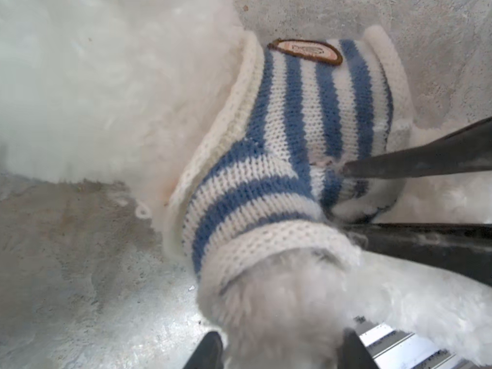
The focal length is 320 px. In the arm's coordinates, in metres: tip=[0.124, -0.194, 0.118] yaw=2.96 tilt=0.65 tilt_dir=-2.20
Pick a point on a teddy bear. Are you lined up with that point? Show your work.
Teddy bear: pixel (41, 41)
Where the gripper would land, going straight down: (276, 349)
Error right in the image ~ -0.068 m
Error up in the image ~ 0.084 m
Image right, in the arm's axes = (cos(yaw), sin(yaw)) = (cos(2.96), sin(2.96)) = (-0.984, 0.181)
Image up, in the arm's axes = (-sin(yaw), cos(yaw)) = (-0.181, -0.984)
Move = error right * image right + error up * image up = -0.068 * (-0.984, 0.181) + 0.084 * (-0.181, -0.984) = (0.052, -0.095) m
Target = tip + move = (0.124, -0.194) + (0.052, -0.095) = (0.176, -0.289) m
Length of the move = sqrt(0.052**2 + (-0.095)**2) = 0.108 m
Lined up (within 0.02 m)? 0.108 >= 0.02, so no
